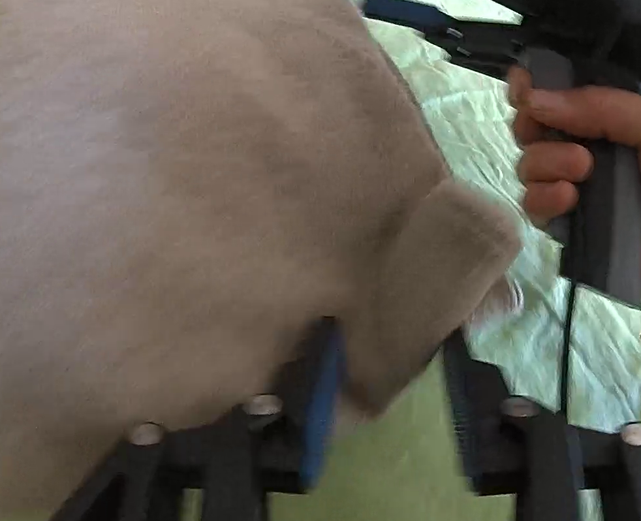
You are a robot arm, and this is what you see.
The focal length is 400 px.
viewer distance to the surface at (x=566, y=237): 14 centimetres
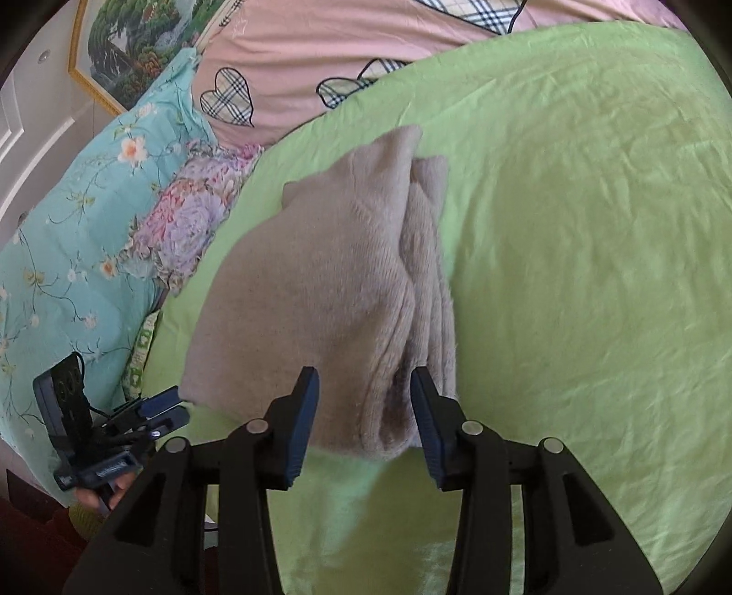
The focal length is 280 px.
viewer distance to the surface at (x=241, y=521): 4 centimetres
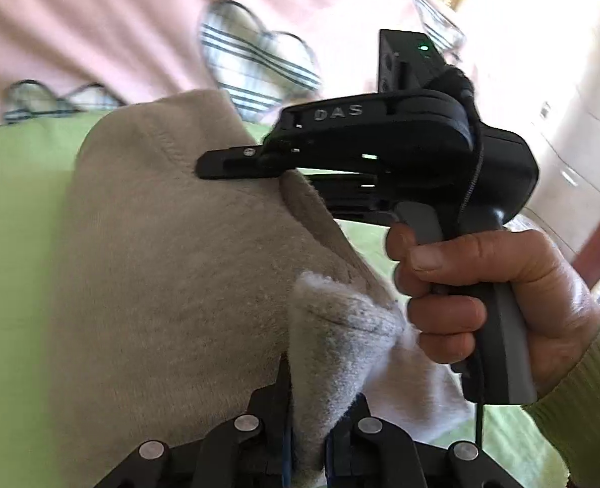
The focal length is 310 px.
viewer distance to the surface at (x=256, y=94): 45 centimetres
